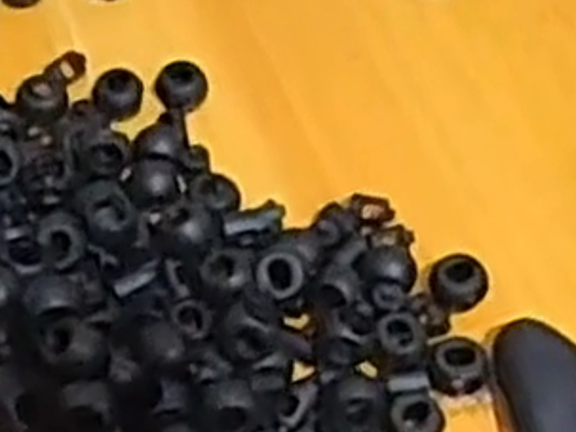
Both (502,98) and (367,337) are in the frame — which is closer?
(367,337)

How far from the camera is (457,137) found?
0.454 metres

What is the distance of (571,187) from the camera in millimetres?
440

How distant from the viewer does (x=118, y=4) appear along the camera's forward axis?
497 mm

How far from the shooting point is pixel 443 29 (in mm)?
482

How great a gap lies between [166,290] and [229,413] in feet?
0.178

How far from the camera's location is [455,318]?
1.342 feet

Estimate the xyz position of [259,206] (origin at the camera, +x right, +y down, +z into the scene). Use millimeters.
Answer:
(-9, -3, 431)

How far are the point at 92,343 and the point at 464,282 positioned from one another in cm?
11.6

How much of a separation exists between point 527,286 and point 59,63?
0.180 metres

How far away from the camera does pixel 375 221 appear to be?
427 mm

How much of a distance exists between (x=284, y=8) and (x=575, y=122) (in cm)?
11.3

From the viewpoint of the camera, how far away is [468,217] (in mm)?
435

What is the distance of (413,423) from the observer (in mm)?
380

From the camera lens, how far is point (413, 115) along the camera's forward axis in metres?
0.460

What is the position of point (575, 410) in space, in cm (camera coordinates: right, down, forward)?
(8.0, 5.4, 37.2)

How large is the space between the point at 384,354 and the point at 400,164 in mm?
81

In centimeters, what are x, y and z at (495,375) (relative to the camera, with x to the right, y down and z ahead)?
(6.0, 4.6, 38.8)

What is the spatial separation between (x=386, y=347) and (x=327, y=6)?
0.152 meters
